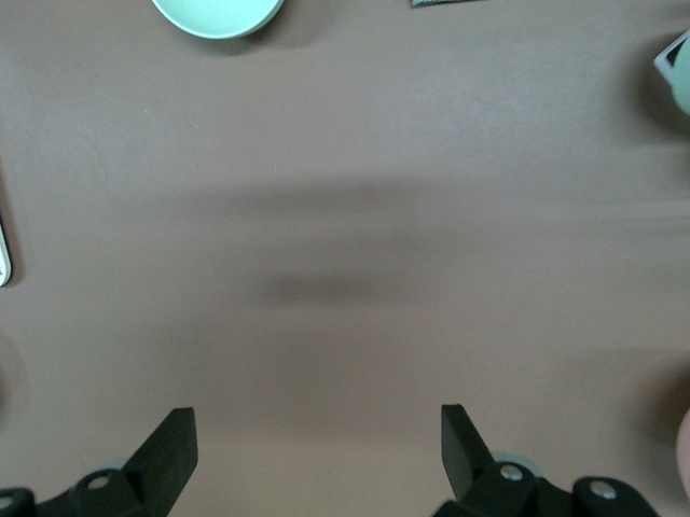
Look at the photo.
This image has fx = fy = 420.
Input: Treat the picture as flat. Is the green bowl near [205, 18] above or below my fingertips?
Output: above
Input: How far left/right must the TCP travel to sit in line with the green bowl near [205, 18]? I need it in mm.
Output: 118 mm to the left
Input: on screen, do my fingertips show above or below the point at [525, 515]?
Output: above
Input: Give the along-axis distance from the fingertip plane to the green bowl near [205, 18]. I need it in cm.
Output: 24.8 cm
